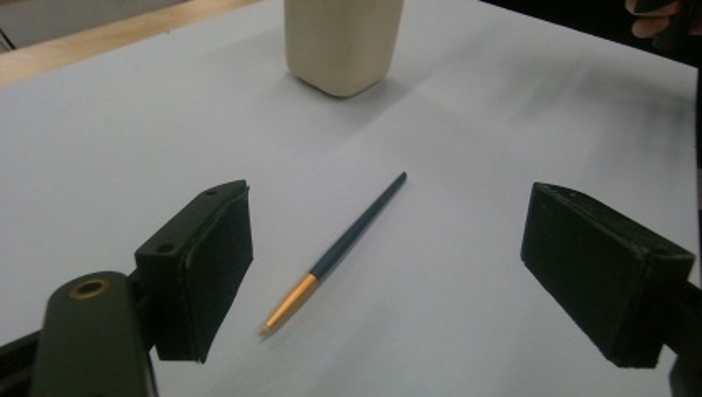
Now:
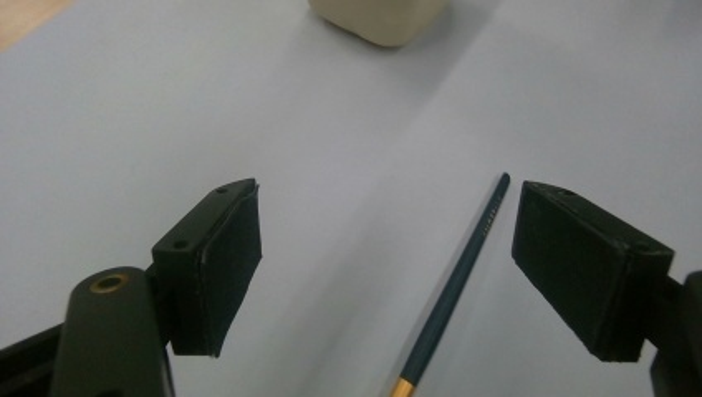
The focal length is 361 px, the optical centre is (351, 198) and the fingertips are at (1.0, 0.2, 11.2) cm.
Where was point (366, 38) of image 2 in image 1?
[324, 90]
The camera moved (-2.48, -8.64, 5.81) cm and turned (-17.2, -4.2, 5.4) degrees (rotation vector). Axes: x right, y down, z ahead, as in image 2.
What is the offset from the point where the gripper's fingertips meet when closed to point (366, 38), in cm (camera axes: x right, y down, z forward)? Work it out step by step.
In image 1: (324, 90)
Lens distortion: small
Corrected for the turn = (324, 90) rotated by (17.2, 4.2, -5.4) degrees = (331, -41)
Shift in y = -41 - 38 = -79 px
Pixels from centre = -41 - 198 = -239 px
Depth = (focal length × move down - pixels from centre × move ahead) / shift = (361 × (-8.64) - (-239) × 5.81) / (-79) = (-3119.04 - (-1388.59)) / (-79) = -1730.45 / (-79) = 21.9 cm
Right of the camera = (x - centre x) × depth / focal length = (366 - 351) × 21.9 / 361 = 0.9 cm
Down from the camera = (y - centre y) × depth / focal length = (38 - 198) × 21.9 / 361 = -9.7 cm
Offset = (right, down, depth) - fingertips = (0.9, -9.7, 21.9) - (1.0, 0.2, 11.2) = (-0.1, -9.9, 10.7) cm
Would the fingertips close on that exact spot? no
